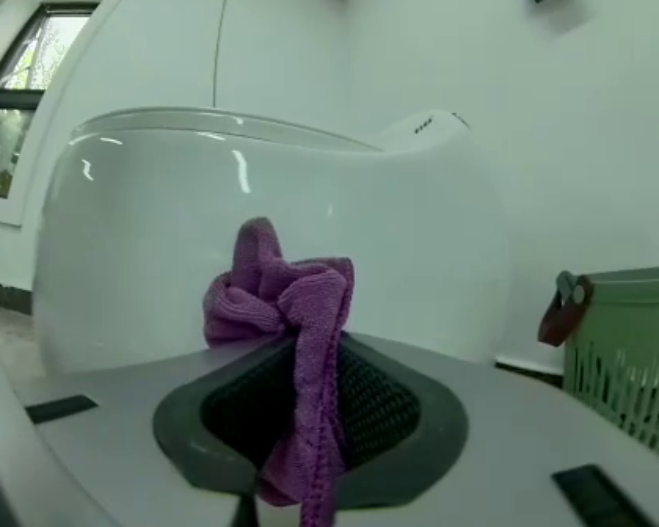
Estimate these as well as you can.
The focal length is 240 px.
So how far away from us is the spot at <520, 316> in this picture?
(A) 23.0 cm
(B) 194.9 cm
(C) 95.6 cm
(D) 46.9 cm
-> D
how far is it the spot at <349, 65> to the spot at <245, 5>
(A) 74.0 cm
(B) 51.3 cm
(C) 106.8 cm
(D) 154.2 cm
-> A
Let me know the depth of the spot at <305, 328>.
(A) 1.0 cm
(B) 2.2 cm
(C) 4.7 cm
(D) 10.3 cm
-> D
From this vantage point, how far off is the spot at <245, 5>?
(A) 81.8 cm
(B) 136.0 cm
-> A
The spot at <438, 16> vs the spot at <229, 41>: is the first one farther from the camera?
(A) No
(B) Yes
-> A
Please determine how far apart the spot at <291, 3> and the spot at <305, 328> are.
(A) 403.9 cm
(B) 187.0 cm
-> B
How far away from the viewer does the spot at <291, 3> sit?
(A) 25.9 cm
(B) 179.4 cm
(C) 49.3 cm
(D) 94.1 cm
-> D
